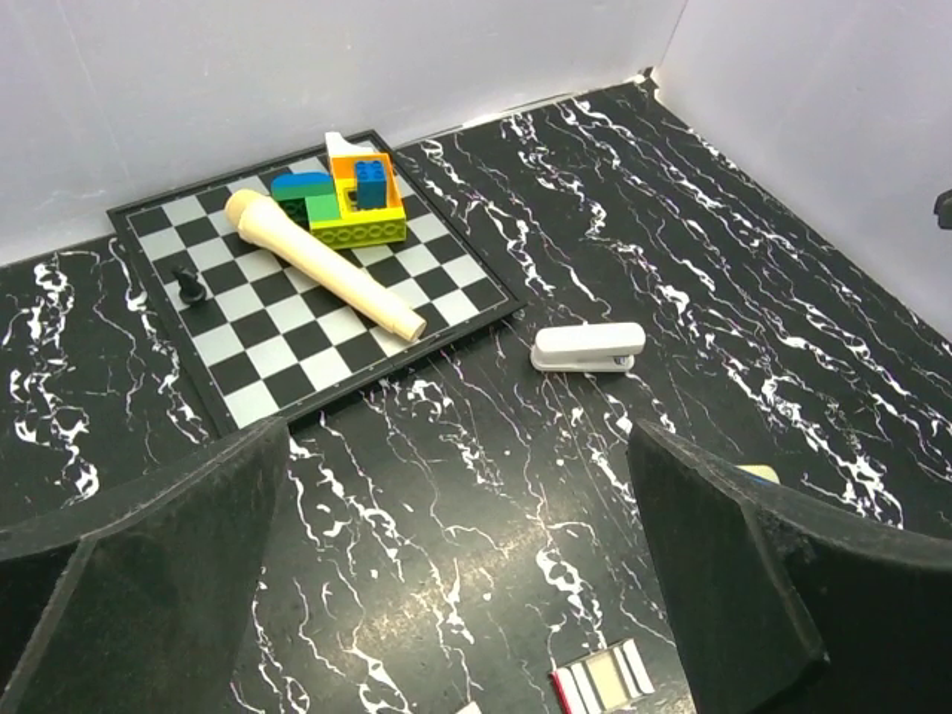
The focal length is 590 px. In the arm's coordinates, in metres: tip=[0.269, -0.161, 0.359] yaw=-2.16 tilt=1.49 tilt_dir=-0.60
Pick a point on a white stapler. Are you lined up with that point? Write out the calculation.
White stapler: pixel (580, 348)
Spot straight below the gripper: (395, 651)
Gap right in the picture: about 0.153 m
Gap up in the picture: about 0.256 m
Picture right, in the arm's axes = (cos(yaw), sin(yaw)) = (cos(-2.16), sin(-2.16)) = (-0.556, -0.831)
Picture up, in the arm's axes = (-sin(yaw), cos(yaw)) = (0.831, -0.556)
Move = gap right * picture right + gap up * picture up = 0.153 * (-0.556, -0.831) + 0.256 * (0.831, -0.556) = (0.128, -0.269) m
Goal = tip + move = (0.269, -0.161) + (0.128, -0.269) = (0.397, -0.430) m
Length of the move = sqrt(0.128^2 + (-0.269)^2) = 0.298 m
Lined up (within 0.02 m)? 0.298 >= 0.02, so no
